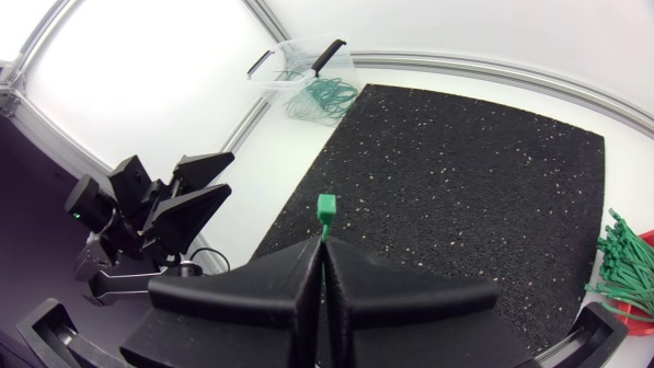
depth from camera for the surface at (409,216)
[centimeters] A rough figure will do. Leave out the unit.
40
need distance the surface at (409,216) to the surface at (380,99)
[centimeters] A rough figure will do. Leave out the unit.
31
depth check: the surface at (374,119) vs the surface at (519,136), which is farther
surface at (374,119)
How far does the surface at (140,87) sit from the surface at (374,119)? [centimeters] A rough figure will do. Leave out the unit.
66
